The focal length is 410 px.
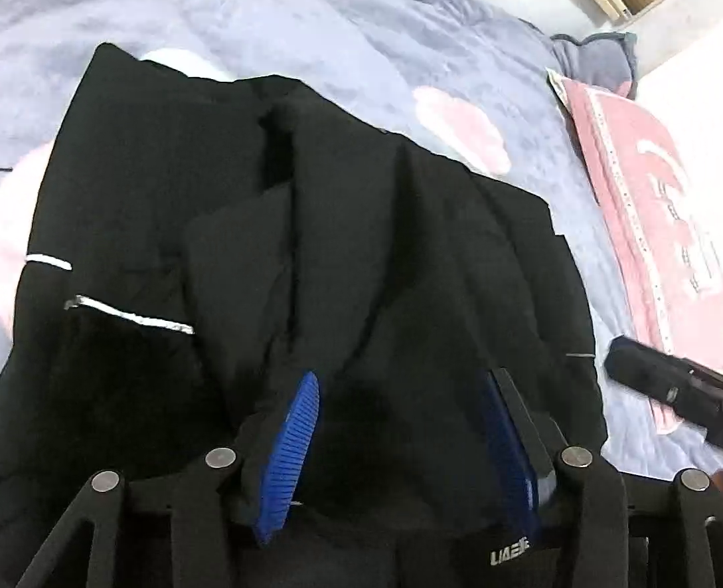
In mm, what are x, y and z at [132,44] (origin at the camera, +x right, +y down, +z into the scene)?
(-189, -191, 243)

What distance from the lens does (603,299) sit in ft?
1.65

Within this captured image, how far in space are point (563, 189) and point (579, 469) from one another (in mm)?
603

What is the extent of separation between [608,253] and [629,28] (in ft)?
2.16

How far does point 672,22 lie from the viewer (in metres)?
0.60

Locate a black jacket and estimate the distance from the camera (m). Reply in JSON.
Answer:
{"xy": [346, 248], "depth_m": 0.198}

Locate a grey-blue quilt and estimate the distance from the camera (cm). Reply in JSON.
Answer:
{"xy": [213, 2], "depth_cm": 31.0}

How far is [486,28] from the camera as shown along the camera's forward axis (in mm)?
638

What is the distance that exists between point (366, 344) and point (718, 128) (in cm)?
108.2

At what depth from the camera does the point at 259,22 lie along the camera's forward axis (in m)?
0.33

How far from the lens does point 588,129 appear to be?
2.161 ft

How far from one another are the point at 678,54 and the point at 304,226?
100.4 cm

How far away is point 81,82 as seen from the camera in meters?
0.18

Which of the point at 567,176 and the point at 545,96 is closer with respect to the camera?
the point at 567,176

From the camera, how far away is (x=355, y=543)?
0.636ft

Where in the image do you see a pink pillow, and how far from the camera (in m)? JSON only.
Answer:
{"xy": [658, 228], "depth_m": 0.572}

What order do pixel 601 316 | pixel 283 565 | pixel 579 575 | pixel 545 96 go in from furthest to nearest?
1. pixel 545 96
2. pixel 601 316
3. pixel 283 565
4. pixel 579 575

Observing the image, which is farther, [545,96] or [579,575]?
[545,96]

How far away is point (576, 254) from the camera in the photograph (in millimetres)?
506

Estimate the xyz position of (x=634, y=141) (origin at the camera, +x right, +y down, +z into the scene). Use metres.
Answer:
(0.528, -0.294, 0.627)
